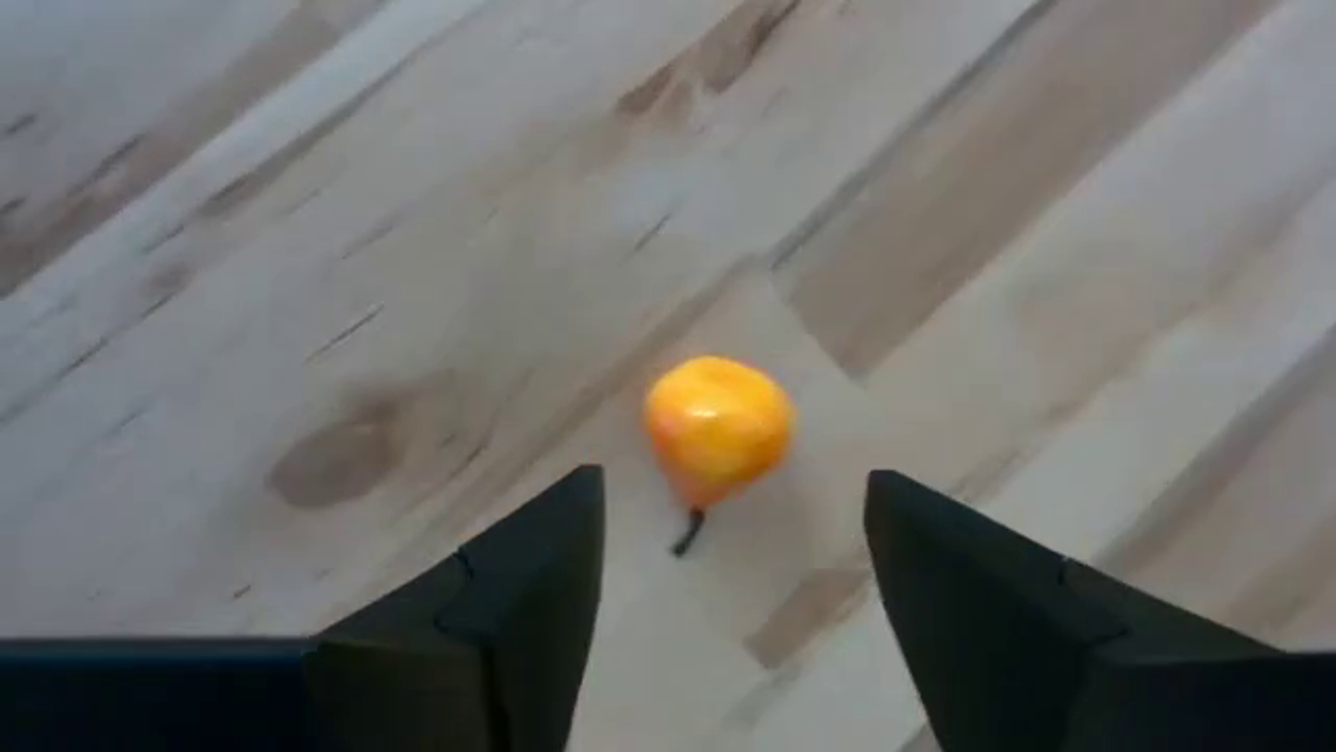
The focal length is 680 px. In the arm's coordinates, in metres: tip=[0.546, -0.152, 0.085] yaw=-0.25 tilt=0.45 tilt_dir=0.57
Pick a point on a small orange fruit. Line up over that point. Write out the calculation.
Small orange fruit: at (717, 406)
Spot straight below the gripper: (673, 470)
Offset right in the picture ~ 0.008 m
Offset up in the picture ~ 0.013 m
Picture right, in the arm's axes = (cos(yaw), sin(yaw)) = (cos(-0.25), sin(-0.25)) = (0.969, -0.247)
Picture up, in the arm's axes = (-sin(yaw), cos(yaw)) = (0.247, 0.969)
Move = offset right * picture right + offset up * picture up = 0.008 * (0.969, -0.247) + 0.013 * (0.247, 0.969) = (0.011, 0.011) m
Goal = tip + move = (0.546, -0.152) + (0.011, 0.011) = (0.557, -0.141) m
Distance to move = sqrt(0.011**2 + 0.011**2) = 0.016 m
Lined up before moving (within 0.02 m)? 0.016 < 0.02, so yes
